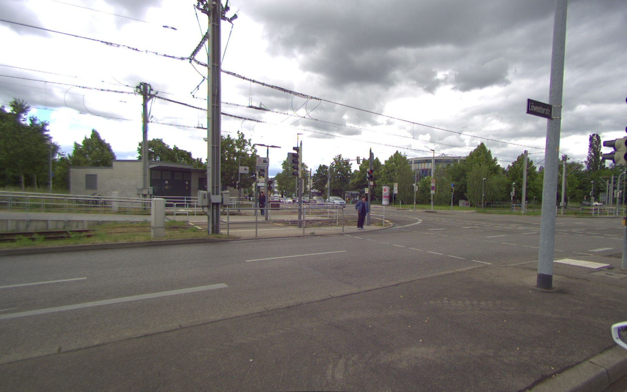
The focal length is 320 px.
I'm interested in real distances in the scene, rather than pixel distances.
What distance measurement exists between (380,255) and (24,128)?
1200 inches

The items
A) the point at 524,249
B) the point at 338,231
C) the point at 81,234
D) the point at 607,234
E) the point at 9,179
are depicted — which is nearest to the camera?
the point at 524,249

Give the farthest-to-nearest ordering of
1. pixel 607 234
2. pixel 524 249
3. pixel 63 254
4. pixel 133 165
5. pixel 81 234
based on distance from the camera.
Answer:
pixel 133 165 → pixel 607 234 → pixel 81 234 → pixel 524 249 → pixel 63 254

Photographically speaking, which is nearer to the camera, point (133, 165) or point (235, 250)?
point (235, 250)

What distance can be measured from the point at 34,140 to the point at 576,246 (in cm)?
3424

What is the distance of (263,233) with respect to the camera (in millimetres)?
11416

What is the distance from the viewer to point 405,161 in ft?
247

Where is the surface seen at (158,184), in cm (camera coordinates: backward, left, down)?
(-2800, 1368, -117)

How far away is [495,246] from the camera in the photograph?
9785mm

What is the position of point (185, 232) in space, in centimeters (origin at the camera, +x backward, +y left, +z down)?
(-1074, 434, 110)

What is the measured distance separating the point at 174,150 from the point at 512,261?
60893mm

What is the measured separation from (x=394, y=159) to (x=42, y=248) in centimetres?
7225

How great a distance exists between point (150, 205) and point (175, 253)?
325cm

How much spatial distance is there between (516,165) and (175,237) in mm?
73540

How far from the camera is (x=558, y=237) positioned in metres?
12.6

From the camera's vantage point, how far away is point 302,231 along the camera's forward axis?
12.2 m

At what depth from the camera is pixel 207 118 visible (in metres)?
11.1

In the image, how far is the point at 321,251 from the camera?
8273 millimetres

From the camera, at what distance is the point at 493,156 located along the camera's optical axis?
215 ft

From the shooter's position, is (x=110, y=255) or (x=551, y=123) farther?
(x=110, y=255)

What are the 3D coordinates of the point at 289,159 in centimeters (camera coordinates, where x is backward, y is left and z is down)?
(-1500, 125, -175)

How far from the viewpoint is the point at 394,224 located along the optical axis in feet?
55.7
